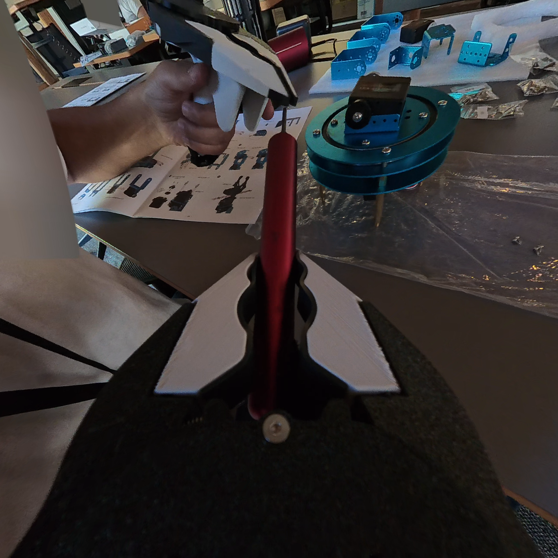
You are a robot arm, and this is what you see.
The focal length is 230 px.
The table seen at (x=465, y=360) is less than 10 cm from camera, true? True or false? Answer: false
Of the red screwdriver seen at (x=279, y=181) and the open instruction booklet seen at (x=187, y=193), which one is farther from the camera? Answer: the open instruction booklet
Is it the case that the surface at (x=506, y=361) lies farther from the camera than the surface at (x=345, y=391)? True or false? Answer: true
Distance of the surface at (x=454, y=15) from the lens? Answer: 46.3 cm
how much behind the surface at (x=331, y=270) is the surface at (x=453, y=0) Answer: 64.9 cm
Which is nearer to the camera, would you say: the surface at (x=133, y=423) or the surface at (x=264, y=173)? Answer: the surface at (x=133, y=423)
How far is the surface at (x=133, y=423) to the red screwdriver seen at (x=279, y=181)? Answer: 12.8 cm
